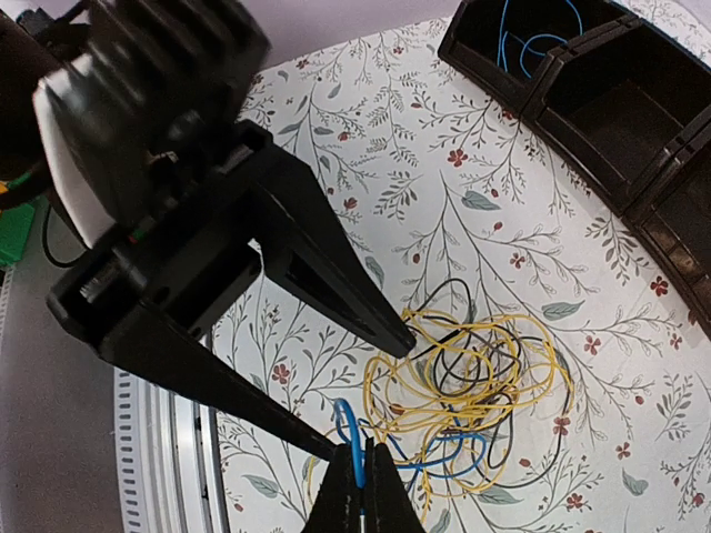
Comparing how far the surface at (593, 404) and the surface at (120, 500) are from the camera, the farther is the surface at (120, 500).
Comparing how far the surface at (671, 325) and the surface at (391, 107) are from the camera, the farther is the surface at (391, 107).
Comparing how far the surface at (411, 281) and the surface at (408, 41) are from the camera, the farther is the surface at (408, 41).
